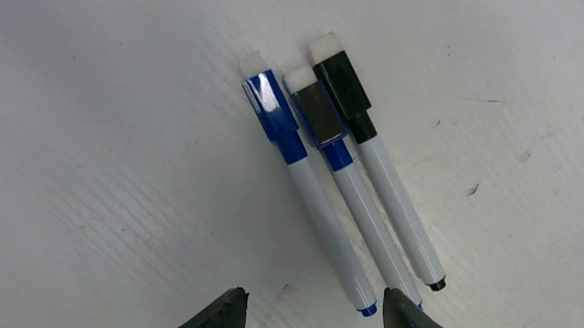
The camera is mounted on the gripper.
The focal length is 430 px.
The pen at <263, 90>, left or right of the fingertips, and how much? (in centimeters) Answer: Left 2.1 centimeters
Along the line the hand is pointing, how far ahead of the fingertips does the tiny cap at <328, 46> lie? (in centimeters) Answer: Approx. 7.5 centimeters
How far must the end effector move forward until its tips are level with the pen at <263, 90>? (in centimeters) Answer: Approx. 6.2 centimeters
